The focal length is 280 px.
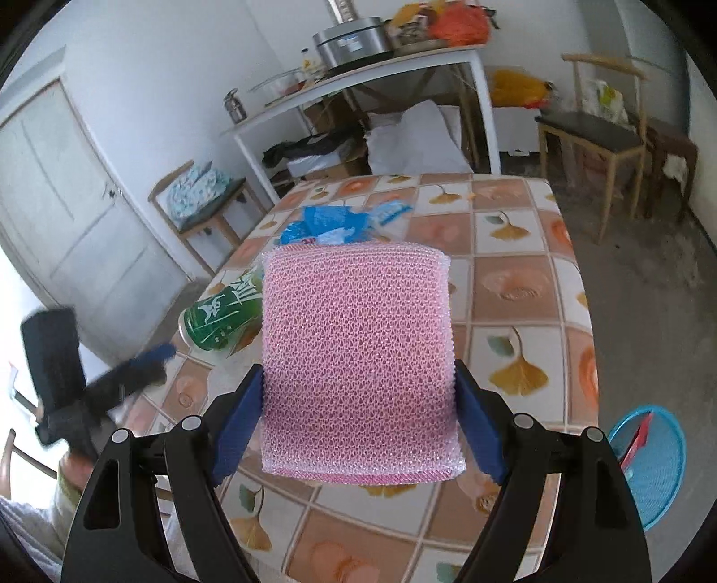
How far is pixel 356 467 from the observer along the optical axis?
0.089 metres

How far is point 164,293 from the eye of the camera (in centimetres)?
155.8

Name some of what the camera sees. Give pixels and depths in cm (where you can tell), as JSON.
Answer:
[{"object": "pink sponge", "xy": [359, 359], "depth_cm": 10.0}, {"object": "blue basket", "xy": [650, 467]}]

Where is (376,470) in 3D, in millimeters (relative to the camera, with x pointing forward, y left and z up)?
(87, -8, -64)

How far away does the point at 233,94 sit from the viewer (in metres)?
0.940

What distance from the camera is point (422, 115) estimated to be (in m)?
1.164

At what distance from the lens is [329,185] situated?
24.40 inches

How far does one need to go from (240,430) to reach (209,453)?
0.054ft

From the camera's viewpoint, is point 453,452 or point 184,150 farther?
point 184,150

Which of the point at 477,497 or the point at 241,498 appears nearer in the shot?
the point at 477,497

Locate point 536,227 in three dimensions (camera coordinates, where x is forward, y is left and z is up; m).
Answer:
(0.291, -0.233, 0.089)

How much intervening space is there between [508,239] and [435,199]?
0.155m

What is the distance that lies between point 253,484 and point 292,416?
0.584ft

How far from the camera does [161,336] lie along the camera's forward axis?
1430 millimetres

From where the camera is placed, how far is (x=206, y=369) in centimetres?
33.3

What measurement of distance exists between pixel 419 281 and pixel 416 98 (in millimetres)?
1846

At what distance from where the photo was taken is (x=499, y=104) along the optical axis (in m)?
1.237

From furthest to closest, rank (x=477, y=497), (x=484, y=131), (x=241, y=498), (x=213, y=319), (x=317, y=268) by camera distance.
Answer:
(x=484, y=131), (x=213, y=319), (x=241, y=498), (x=477, y=497), (x=317, y=268)
